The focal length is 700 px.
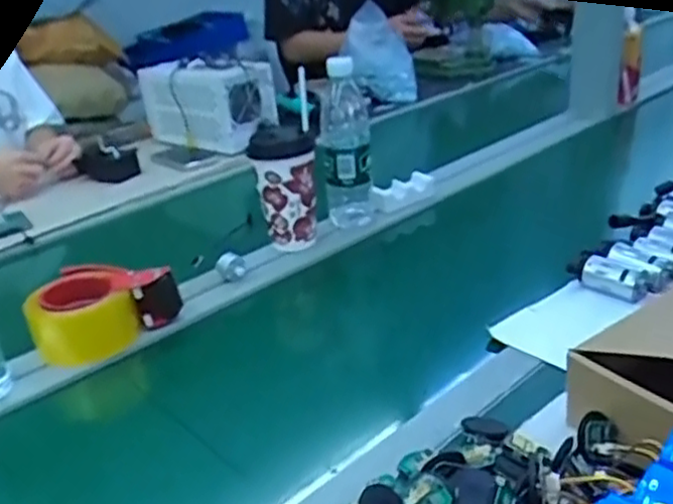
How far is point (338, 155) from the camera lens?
930mm

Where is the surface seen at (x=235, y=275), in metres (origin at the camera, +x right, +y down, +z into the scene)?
(-0.125, 0.029, 0.861)

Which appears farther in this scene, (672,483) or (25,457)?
(25,457)

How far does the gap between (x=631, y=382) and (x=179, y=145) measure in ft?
3.442

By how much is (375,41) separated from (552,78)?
0.397m

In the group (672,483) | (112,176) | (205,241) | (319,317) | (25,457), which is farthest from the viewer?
(205,241)

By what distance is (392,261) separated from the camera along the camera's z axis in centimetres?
104.2

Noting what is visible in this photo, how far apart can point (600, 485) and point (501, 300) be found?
24.06 inches

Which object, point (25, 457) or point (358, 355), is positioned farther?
point (358, 355)

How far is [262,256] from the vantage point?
92.3 cm

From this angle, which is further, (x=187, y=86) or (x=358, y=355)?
(x=187, y=86)

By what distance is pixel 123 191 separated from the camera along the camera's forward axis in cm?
126.1

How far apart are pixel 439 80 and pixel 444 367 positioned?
1.093m

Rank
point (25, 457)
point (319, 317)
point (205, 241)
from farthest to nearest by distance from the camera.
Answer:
point (205, 241) → point (319, 317) → point (25, 457)

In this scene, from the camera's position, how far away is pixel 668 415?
483 millimetres

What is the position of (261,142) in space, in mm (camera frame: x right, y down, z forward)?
(-94, -138, 880)

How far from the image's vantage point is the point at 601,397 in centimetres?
51.9

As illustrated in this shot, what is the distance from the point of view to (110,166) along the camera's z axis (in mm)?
1275

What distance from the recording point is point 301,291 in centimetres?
95.5

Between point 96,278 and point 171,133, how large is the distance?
68.4 cm

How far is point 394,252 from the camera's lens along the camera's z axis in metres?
1.047

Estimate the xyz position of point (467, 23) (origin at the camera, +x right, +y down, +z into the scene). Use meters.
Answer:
(0.335, -0.581, 1.782)

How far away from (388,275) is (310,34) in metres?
1.193
